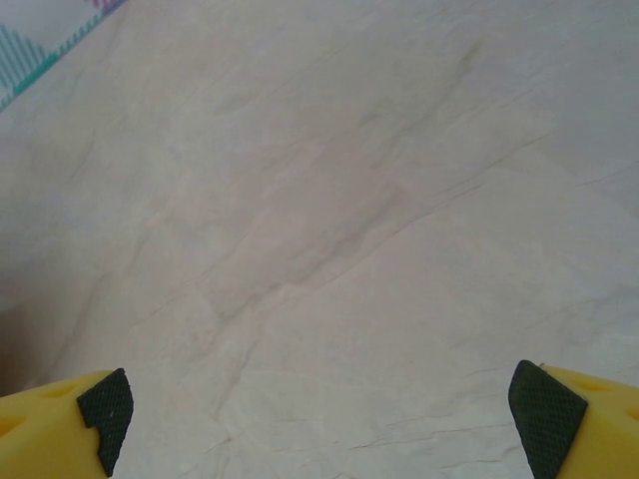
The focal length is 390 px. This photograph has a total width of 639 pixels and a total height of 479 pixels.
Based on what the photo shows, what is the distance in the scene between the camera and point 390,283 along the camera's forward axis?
23.2 cm

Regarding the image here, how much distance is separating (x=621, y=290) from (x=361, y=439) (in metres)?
0.155

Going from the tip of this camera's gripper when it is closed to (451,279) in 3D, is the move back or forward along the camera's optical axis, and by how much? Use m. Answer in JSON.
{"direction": "forward", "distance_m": 0.124}

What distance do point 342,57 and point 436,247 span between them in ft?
0.484

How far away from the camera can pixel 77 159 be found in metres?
0.393

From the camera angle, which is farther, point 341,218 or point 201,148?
point 201,148

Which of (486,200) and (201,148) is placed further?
(201,148)

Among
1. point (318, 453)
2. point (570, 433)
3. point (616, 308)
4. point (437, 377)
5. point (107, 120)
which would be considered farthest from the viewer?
point (107, 120)

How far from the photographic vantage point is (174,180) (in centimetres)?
32.6

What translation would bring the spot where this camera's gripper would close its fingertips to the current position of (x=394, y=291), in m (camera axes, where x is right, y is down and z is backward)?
(0.045, -0.005, -0.137)

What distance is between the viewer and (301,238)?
0.865ft

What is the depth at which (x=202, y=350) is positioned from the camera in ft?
0.941

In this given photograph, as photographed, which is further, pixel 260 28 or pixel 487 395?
pixel 260 28

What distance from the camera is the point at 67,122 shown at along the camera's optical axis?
411mm

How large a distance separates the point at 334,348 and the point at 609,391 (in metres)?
0.177

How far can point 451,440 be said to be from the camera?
8.06 inches

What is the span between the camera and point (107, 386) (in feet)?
0.275

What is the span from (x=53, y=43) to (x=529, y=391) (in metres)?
0.567

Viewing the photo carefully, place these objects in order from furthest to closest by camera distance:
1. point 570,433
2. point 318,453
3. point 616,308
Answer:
point 318,453
point 616,308
point 570,433

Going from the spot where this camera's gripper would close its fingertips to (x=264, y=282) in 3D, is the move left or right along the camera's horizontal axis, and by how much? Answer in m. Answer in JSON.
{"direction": "left", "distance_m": 0.037}

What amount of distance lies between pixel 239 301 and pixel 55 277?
22.5cm

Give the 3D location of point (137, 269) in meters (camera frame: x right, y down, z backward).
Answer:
(-0.150, 0.025, -0.330)

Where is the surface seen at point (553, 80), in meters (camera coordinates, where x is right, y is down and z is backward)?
(0.128, -0.086, -0.208)

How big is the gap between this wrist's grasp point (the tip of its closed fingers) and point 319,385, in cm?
15.9

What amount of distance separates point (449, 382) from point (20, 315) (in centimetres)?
41.9

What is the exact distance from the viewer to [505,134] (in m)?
0.215

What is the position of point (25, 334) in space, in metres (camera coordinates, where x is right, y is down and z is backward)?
(-0.290, 0.094, -0.389)
